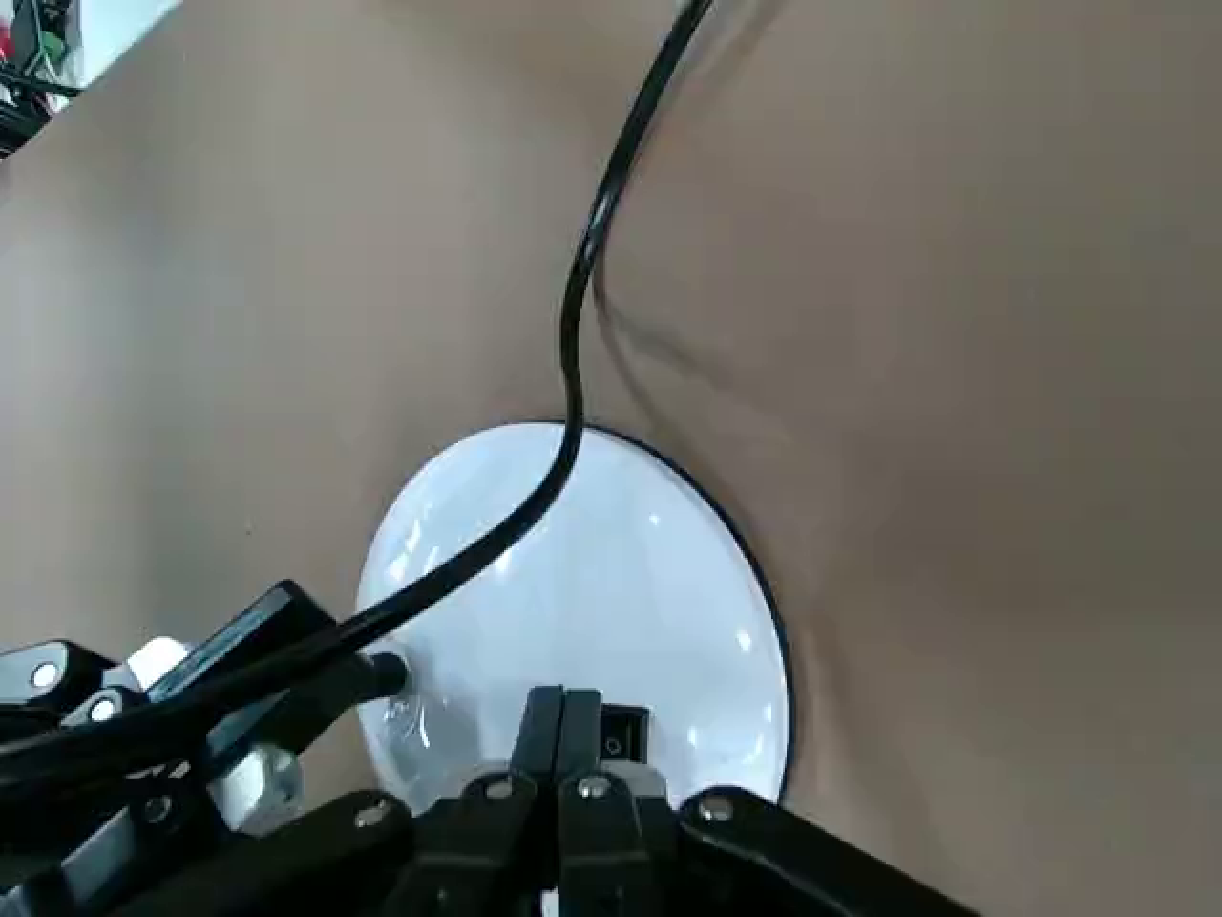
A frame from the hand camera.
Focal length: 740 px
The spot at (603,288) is 0 inches above the table.
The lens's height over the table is 7 inches.
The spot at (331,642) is 3 inches above the table.
